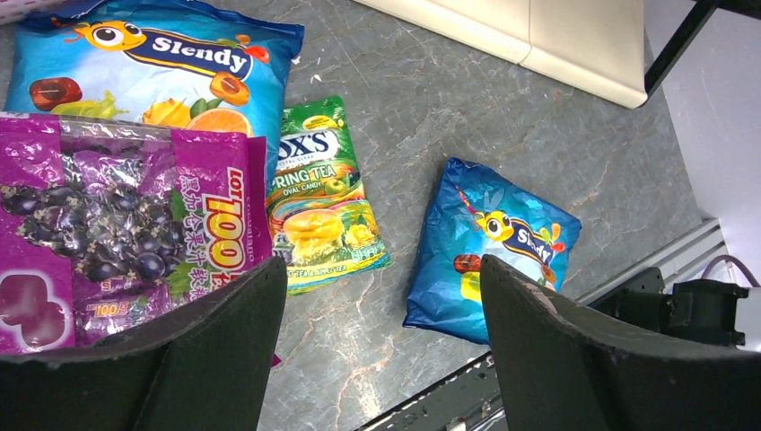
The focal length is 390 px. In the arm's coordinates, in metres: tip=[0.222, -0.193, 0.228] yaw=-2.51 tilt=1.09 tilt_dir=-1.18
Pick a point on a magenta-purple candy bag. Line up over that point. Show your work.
Magenta-purple candy bag: pixel (133, 217)
Spot straight below the gripper: (282, 273)
Gap right in the picture ≈ -0.099 m
Gap up in the picture ≈ 0.028 m
Picture right, in the arm's axes = (cos(yaw), sin(yaw)) = (cos(-2.51), sin(-2.51)) = (-0.807, -0.590)
Picture up, in the arm's axes = (-sin(yaw), cos(yaw)) = (0.590, -0.807)
Move = gap right × picture right + gap up × picture up = -0.099 × (-0.807, -0.590) + 0.028 × (0.590, -0.807) = (0.096, 0.036) m
Target = tip + move = (0.222, -0.193) + (0.096, 0.036) = (0.318, -0.157) m
Length of the move = √(0.096² + 0.036²) = 0.103 m
Lined up before moving (within 0.02 m)? 0.103 ≥ 0.02, so no
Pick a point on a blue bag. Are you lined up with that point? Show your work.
Blue bag: pixel (487, 219)
Spot straight below the gripper: (282, 273)
Gap right in the picture ≈ 0.203 m
Gap up in the picture ≈ 0.055 m
Picture right, in the arm's axes = (cos(yaw), sin(yaw)) = (cos(-2.51), sin(-2.51)) = (-0.807, -0.590)
Picture up, in the arm's axes = (-sin(yaw), cos(yaw)) = (0.590, -0.807)
Move = gap right × picture right + gap up × picture up = 0.203 × (-0.807, -0.590) + 0.055 × (0.590, -0.807) = (-0.131, -0.164) m
Target = tip + move = (0.222, -0.193) + (-0.131, -0.164) = (0.091, -0.357) m
Length of the move = √((-0.131)² + (-0.164)²) = 0.210 m
Lined up (within 0.02 m)? 0.210 ≥ 0.02, so no
